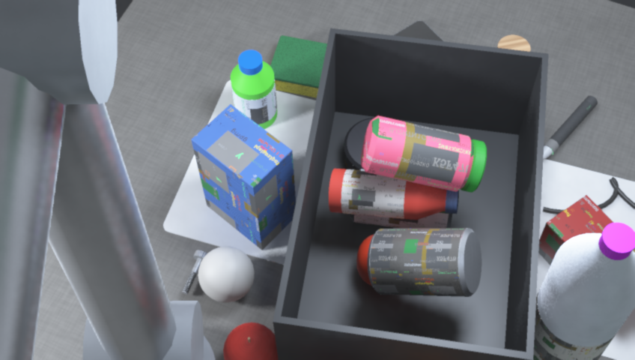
Input: Depth to the can at (x=425, y=262), please. Roughly is fine. Answer in a sentence.
Output: The distance from the camera to the can at (x=425, y=262) is 102 cm.
Input: Which is farther out, the surface at (x=400, y=271) or the surface at (x=519, y=181)? Answer in a sentence.
Output: Comparing the surface at (x=400, y=271) with the surface at (x=519, y=181), the object at greater depth is the surface at (x=519, y=181).
Input: Between the bottle at (x=585, y=295) and the surface at (x=372, y=191), what's closest to the camera? Answer in a sentence.
Output: Measured from the camera, the closer of the bottle at (x=585, y=295) and the surface at (x=372, y=191) is the bottle at (x=585, y=295).
Input: At what distance from the camera does the box at (x=246, y=175) appear? Roughly is fine. Answer in a sentence.
Output: The photo places the box at (x=246, y=175) at a depth of 107 cm.
Input: Of the surface at (x=274, y=154) and the surface at (x=125, y=353), which sits deeper in the scene? Answer in a sentence.
Output: Of the surface at (x=274, y=154) and the surface at (x=125, y=353), the one sitting further away is the surface at (x=274, y=154).
Input: Tell me how far into the scene the surface at (x=440, y=319) sits, measured from the camera. Roughly is fine. Answer in a sentence.
Output: The range from the camera to the surface at (x=440, y=319) is 114 cm.
Input: Range to the surface at (x=522, y=242)? Roughly is fine. Answer in a sentence.
Output: The photo places the surface at (x=522, y=242) at a depth of 109 cm.
